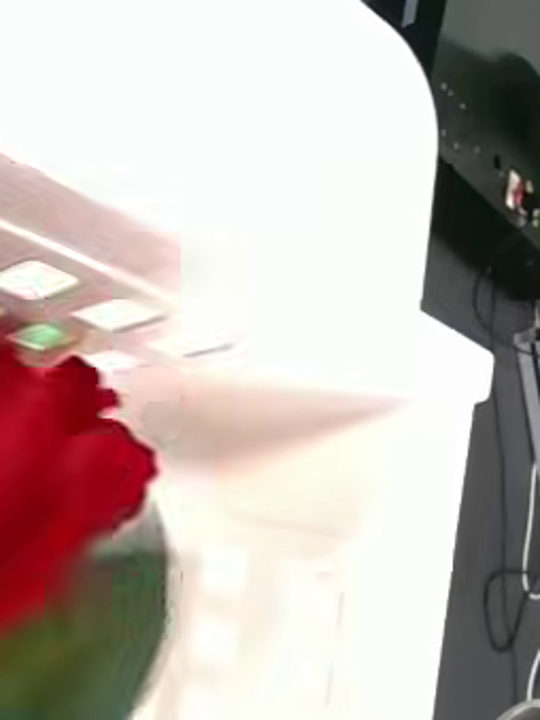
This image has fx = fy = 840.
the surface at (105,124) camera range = 313 mm
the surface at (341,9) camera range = 414 mm
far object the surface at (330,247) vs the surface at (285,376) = The surface at (330,247)
